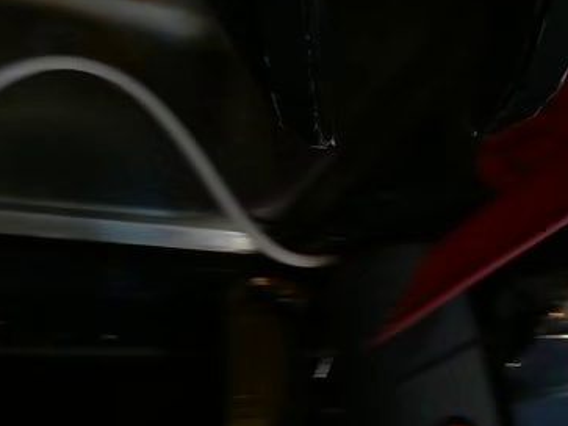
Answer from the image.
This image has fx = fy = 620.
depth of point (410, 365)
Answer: Around 44.7 cm.
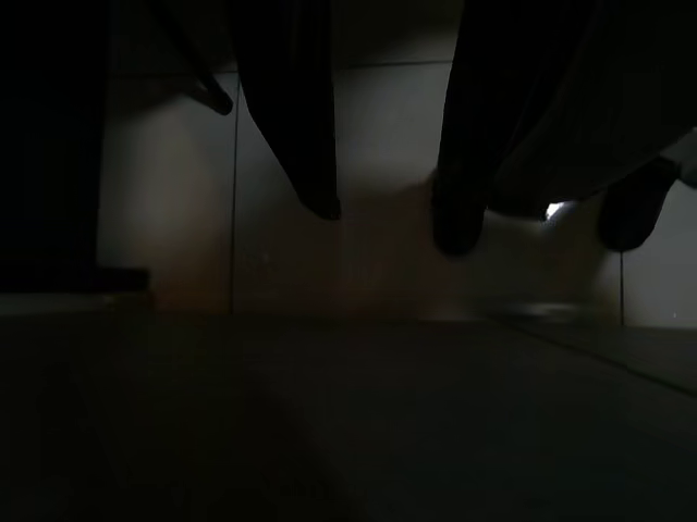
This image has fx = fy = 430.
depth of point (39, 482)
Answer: Around 9.7 cm.
